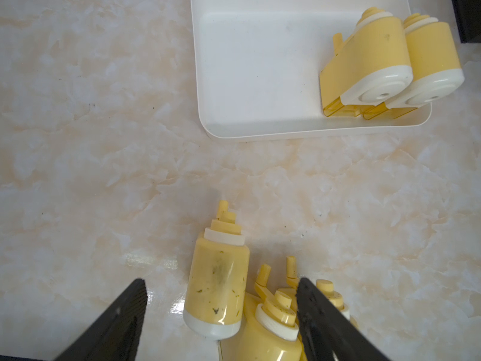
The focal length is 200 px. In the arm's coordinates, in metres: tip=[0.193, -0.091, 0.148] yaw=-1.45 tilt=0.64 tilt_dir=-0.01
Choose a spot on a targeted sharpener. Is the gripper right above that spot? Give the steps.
Targeted sharpener: pixel (215, 296)
Spot straight below the gripper: (215, 261)
Error right in the image ~ -0.001 m
Error up in the image ~ -0.022 m
Image right, in the arm's axes = (cos(yaw), sin(yaw)) = (cos(-1.45), sin(-1.45)) = (0.121, -0.993)
Image up, in the arm's axes = (-sin(yaw), cos(yaw)) = (0.993, 0.121)
Move = error right * image right + error up * image up = -0.001 * (0.121, -0.993) + (-0.022) * (0.993, 0.121) = (-0.022, -0.002) m
Goal = tip + move = (0.193, -0.091) + (-0.022, -0.002) = (0.171, -0.093) m
Length of the move = sqrt((-0.022)**2 + (-0.002)**2) = 0.022 m
Lined up (within 0.02 m)? 0.022 >= 0.02, so no
